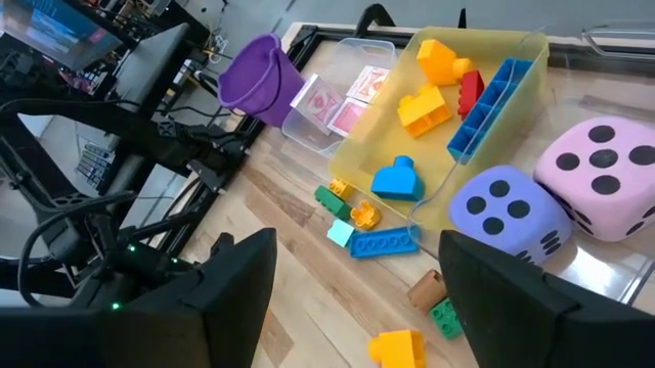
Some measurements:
Q: Determine the additional camera distance of the spot at pixel [433, 124] over the spot at pixel [543, 277]. Round it. Write numbers in words.
A: Sixteen inches
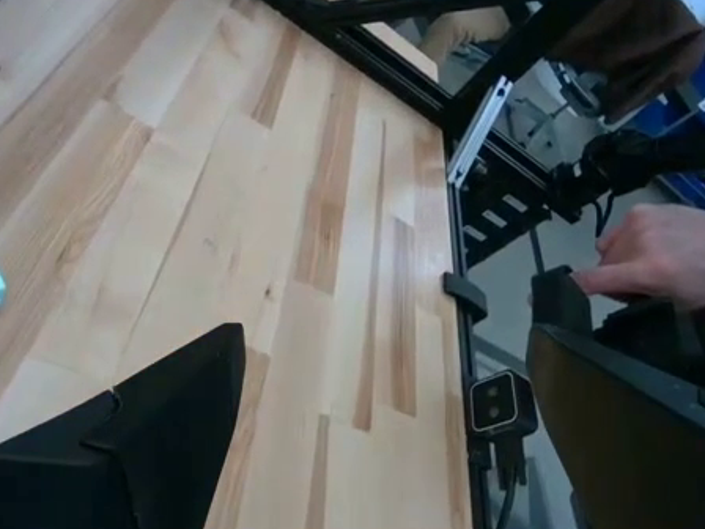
Q: Determine the additional camera distance of the spot at pixel [376, 443] over the spot at pixel [686, 455]. Round it. Write numbers in words.
A: Twelve inches
